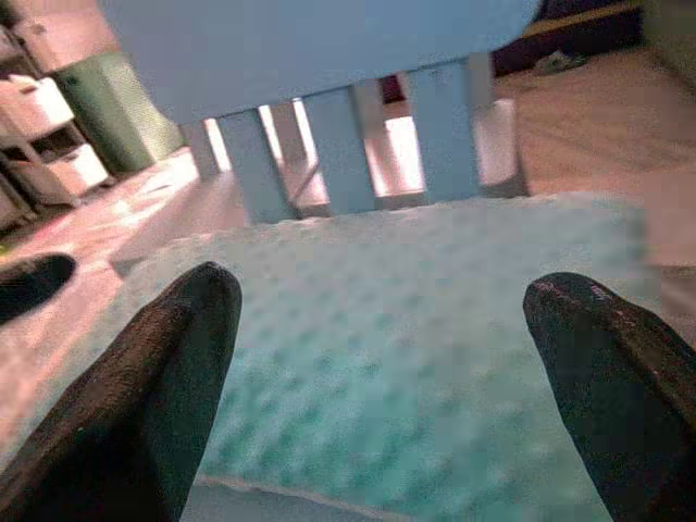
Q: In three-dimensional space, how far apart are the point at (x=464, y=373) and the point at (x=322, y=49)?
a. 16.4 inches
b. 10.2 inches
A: b. 10.2 inches
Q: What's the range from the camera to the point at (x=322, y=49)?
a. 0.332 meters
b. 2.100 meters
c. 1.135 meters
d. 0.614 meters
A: a. 0.332 meters
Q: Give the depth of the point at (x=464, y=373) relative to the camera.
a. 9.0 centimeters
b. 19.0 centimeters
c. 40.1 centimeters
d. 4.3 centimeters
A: b. 19.0 centimeters
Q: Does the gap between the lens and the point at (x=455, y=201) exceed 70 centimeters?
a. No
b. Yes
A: a. No
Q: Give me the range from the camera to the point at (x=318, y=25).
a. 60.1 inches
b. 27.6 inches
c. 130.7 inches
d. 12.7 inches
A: d. 12.7 inches
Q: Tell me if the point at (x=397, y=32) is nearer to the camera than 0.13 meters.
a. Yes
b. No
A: b. No
